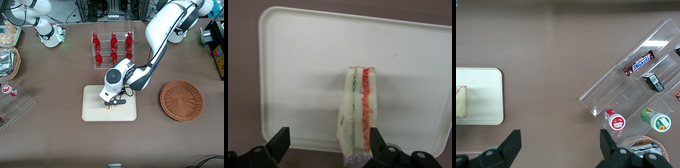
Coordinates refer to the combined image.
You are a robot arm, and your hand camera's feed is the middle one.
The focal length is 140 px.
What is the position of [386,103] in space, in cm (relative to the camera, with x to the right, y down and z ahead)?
(9.2, 3.5, 27.3)

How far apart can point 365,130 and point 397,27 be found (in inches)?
7.35

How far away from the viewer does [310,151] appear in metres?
0.30

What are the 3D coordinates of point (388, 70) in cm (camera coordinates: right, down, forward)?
(9.0, -3.0, 25.8)

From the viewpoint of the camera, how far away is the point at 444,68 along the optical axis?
258 millimetres

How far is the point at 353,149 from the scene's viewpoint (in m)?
0.21

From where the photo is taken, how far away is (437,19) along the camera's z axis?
239mm

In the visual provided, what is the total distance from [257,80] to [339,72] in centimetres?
16.1

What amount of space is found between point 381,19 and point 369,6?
0.03 meters

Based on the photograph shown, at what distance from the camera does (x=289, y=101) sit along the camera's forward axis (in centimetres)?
27.2

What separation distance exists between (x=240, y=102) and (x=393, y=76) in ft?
1.01

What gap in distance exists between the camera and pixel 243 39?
9.70 inches

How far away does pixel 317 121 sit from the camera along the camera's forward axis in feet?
0.93

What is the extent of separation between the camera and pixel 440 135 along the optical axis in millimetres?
289

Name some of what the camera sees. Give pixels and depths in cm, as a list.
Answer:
- sandwich [358,112]: 20.6 cm

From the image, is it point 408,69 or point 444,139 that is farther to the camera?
point 444,139

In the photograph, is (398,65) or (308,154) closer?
(398,65)
